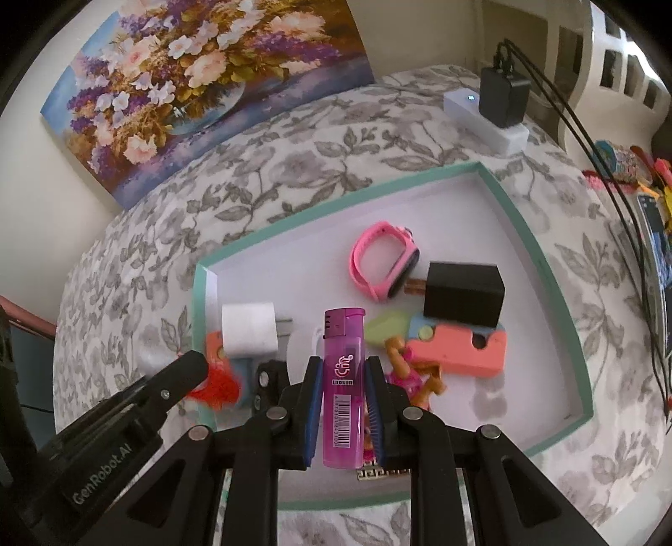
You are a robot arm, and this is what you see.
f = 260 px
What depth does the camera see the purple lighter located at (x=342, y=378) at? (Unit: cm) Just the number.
12.0
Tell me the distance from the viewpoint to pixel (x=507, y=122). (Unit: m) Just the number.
0.184
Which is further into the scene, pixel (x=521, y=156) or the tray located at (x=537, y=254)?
pixel (x=521, y=156)
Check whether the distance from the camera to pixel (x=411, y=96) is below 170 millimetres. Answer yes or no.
no
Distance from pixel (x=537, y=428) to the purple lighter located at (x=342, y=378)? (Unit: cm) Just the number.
15.9
